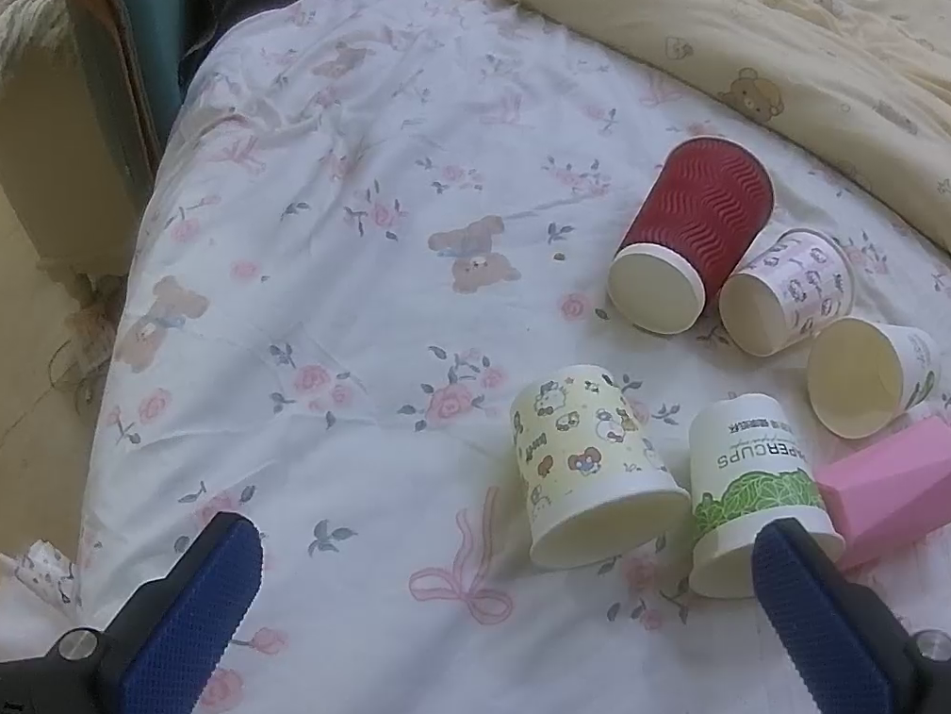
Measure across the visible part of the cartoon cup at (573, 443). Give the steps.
Actual span ≈ 8.5 cm
Opposite edges: (545, 377), (621, 552)
Span in pixels = sqrt((621 - 545)^2 + (552 - 377)^2) = 191 px
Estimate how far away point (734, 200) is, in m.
0.344
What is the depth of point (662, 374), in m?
0.326
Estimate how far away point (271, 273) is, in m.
0.323
